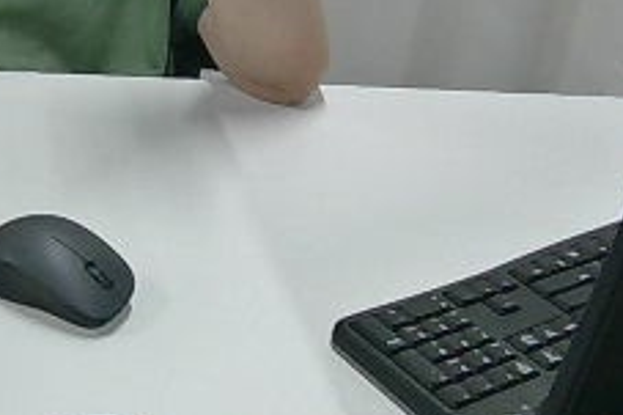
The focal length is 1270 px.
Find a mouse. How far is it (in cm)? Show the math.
Pixel: (48, 262)
Opposite edges: (39, 309), (71, 221)
Size in pixels = sqrt((71 - 39)^2 + (309 - 221)^2) = 94 px
Real size: about 6.1 cm
Depth = focal length * real size / size in pixels = 1270 * 6.1 / 94 = 82.4 cm
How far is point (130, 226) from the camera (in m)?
0.880
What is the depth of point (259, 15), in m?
1.013
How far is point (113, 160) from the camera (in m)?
0.957
